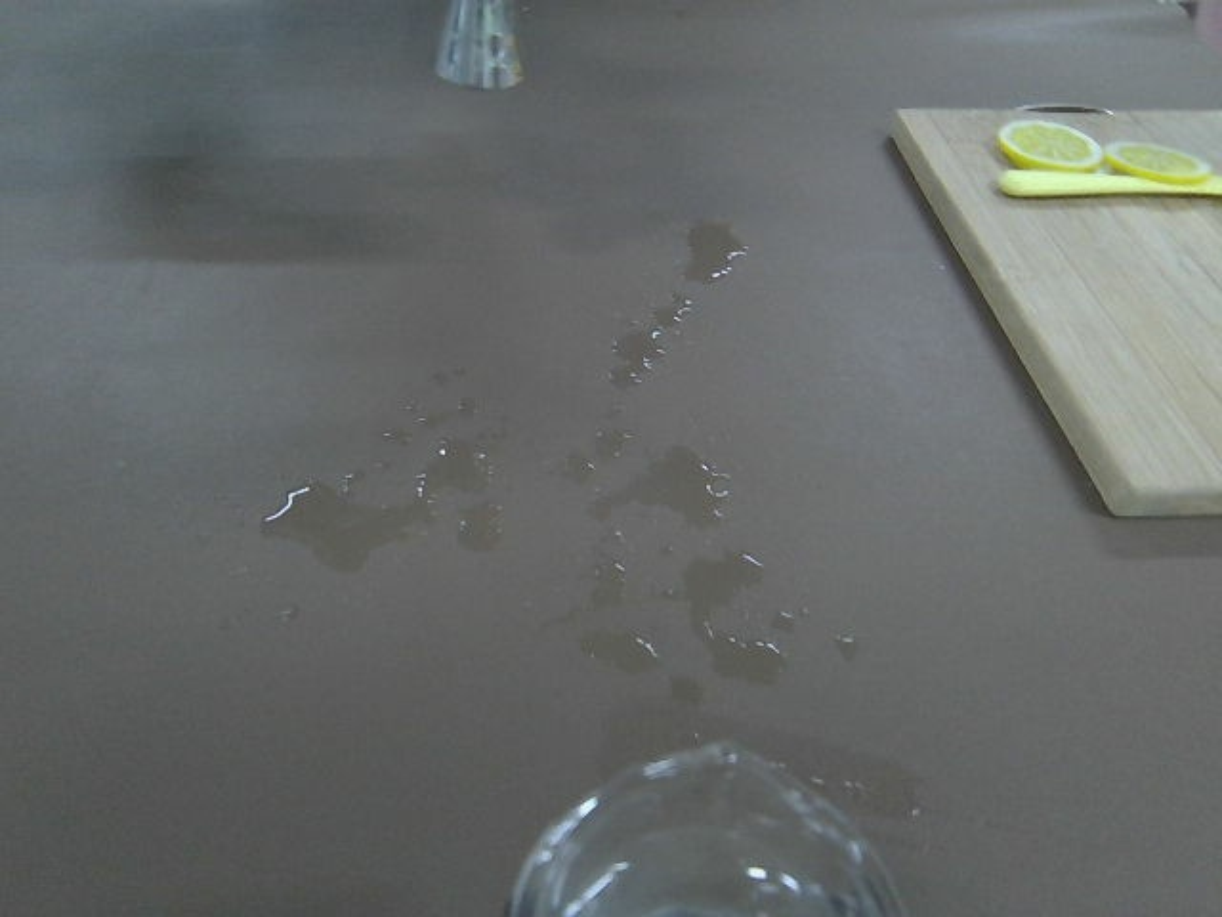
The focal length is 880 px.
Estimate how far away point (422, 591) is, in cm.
31.5
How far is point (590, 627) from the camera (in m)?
0.306
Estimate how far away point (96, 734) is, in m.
0.274
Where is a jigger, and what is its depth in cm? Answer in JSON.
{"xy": [478, 56], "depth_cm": 63.3}
